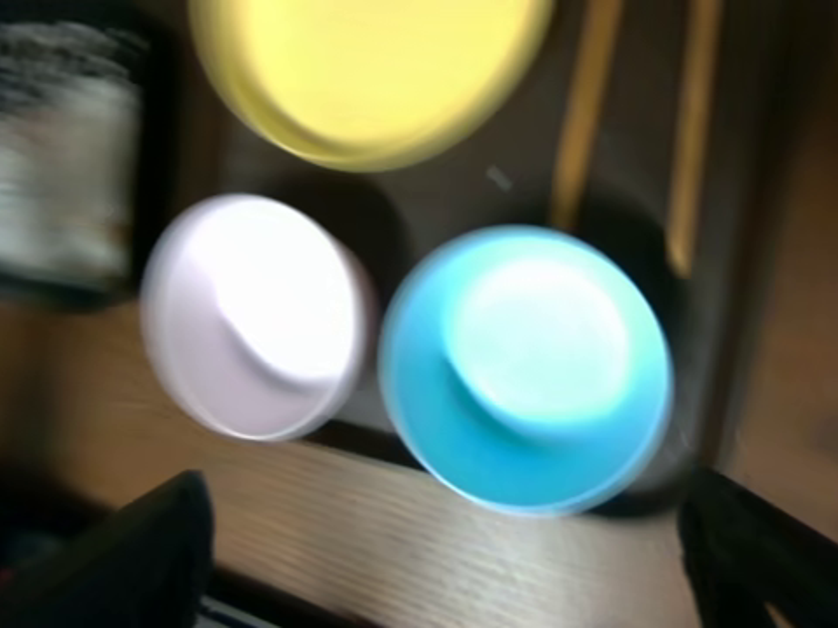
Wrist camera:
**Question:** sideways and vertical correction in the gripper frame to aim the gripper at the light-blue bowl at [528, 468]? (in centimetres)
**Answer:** right by 4.3 centimetres, then down by 10.5 centimetres

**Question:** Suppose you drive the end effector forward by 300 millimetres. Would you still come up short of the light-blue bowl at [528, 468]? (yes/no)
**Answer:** no

